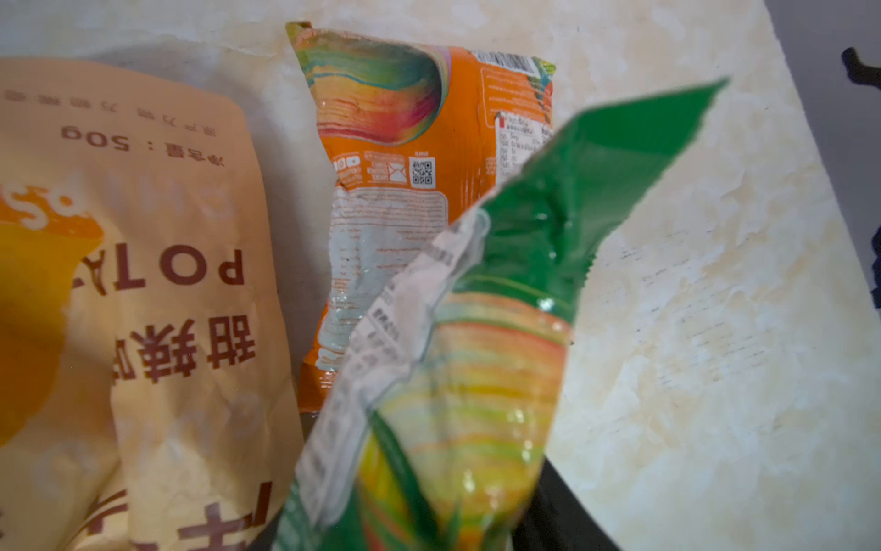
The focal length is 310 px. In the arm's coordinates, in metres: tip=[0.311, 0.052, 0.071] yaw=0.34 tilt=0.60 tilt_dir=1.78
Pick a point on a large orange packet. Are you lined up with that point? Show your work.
Large orange packet: at (142, 286)
Spot straight below the gripper: (413, 384)
Error right in the picture ≈ -0.084 m
Error up in the picture ≈ 0.044 m
Picture right, in the arm's axes = (cos(yaw), sin(yaw)) = (cos(0.34), sin(0.34)) = (0.943, 0.333)
Picture up, in the arm's axes = (-sin(yaw), cos(yaw)) = (-0.333, 0.943)
Move = error right × picture right + error up × picture up = -0.084 × (0.943, 0.333) + 0.044 × (-0.333, 0.943) = (-0.094, 0.014) m
Goal = tip + move = (0.311, 0.052) + (-0.094, 0.014) = (0.217, 0.066) m
Distance to move = √((-0.094)² + 0.014²) = 0.095 m
Lined up (within 0.02 m)? 0.095 ≥ 0.02, so no
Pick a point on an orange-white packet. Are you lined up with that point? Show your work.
Orange-white packet: at (396, 191)
Spot straight below the gripper: (413, 384)
Error right in the picture ≈ -0.010 m
Error up in the picture ≈ 0.081 m
Picture right, in the arm's axes = (cos(yaw), sin(yaw)) = (cos(0.34), sin(0.34)) = (0.943, 0.333)
Picture up, in the arm's axes = (-sin(yaw), cos(yaw)) = (-0.333, 0.943)
Move = error right × picture right + error up × picture up = -0.010 × (0.943, 0.333) + 0.081 × (-0.333, 0.943) = (-0.036, 0.073) m
Goal = tip + move = (0.311, 0.052) + (-0.036, 0.073) = (0.275, 0.125) m
Distance to move = √((-0.036)² + 0.073²) = 0.081 m
Lined up (within 0.02 m)? 0.081 ≥ 0.02, so no
